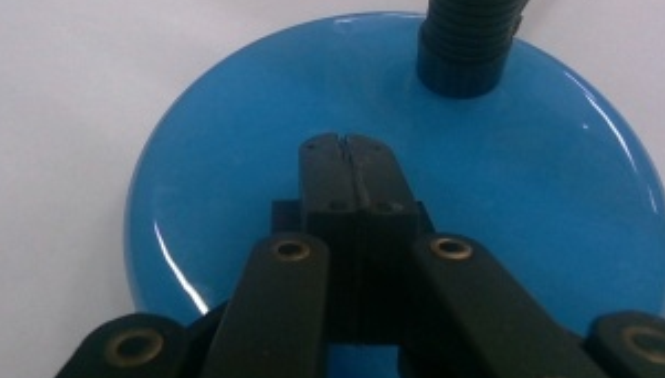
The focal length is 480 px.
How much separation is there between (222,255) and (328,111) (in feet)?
0.171

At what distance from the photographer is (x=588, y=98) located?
13.5 cm

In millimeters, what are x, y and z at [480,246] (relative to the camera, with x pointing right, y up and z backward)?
(23, -9, -75)

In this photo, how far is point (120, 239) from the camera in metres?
0.139

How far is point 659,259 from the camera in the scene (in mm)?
111

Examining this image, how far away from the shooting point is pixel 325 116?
0.132 metres

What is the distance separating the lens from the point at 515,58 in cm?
14.3

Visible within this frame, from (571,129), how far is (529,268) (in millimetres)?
44

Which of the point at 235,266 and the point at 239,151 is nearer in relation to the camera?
the point at 235,266

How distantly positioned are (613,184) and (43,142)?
0.174 m

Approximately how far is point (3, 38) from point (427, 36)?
0.596 feet

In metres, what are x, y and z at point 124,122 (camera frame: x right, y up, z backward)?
(-0.073, 0.023, -0.165)

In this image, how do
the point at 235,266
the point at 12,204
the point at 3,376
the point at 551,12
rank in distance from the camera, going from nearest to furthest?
the point at 235,266
the point at 3,376
the point at 12,204
the point at 551,12

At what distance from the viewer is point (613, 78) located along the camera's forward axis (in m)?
0.173

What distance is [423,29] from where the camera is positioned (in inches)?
5.16

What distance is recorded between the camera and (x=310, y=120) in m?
0.131

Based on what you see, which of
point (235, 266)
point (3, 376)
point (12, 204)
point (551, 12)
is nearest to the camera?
point (235, 266)

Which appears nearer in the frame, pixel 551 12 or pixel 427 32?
pixel 427 32

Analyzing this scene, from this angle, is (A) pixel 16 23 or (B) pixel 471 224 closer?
(B) pixel 471 224

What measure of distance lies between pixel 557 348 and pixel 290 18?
170 millimetres

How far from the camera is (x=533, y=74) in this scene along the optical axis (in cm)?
13.9

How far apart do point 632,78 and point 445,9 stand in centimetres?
9.4

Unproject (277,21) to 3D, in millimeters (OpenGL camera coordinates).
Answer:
(-23, 69, -195)
